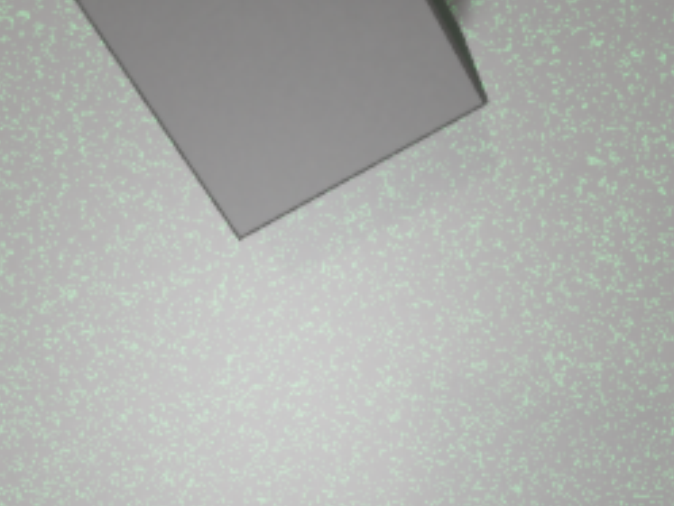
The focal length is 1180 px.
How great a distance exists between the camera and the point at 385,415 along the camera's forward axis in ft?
1.005

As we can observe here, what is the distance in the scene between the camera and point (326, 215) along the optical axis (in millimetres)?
283

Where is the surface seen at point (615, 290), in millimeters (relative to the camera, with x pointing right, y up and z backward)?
(69, -9, -291)

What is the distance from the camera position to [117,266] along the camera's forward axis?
0.948 ft

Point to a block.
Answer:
(285, 31)

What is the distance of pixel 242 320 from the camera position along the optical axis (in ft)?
0.968

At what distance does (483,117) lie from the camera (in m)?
0.273

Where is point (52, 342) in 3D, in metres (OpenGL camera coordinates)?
(-0.072, -0.023, -0.298)

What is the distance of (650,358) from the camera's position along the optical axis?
0.299 m

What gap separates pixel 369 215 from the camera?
0.283 m

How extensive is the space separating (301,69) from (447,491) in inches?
5.78

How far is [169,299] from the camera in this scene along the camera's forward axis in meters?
0.293
